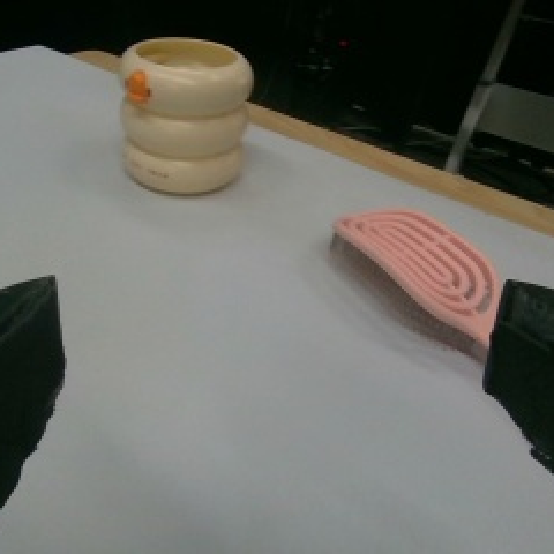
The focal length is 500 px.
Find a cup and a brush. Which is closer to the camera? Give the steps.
Cup: pixel (188, 116), depth ≈ 36.4 cm
Brush: pixel (428, 271), depth ≈ 30.2 cm
Compare the depths: 30.2 < 36.4
Closer: brush
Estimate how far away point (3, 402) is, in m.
0.07
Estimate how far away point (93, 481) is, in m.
0.22
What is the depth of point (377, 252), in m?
0.30
